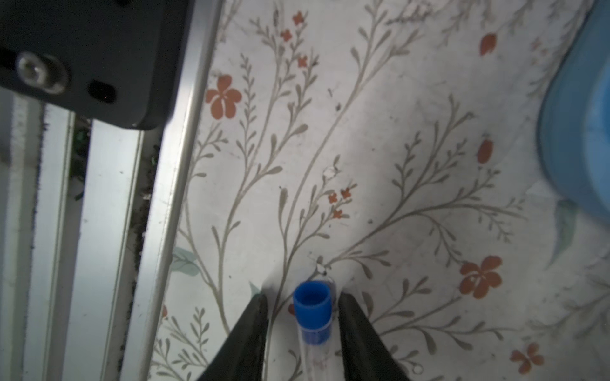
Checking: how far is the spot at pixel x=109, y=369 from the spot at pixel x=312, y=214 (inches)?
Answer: Estimated: 5.1 inches.
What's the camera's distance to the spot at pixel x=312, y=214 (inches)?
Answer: 3.6 inches or so.
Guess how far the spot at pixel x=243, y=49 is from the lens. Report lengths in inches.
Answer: 3.2 inches, roughly.
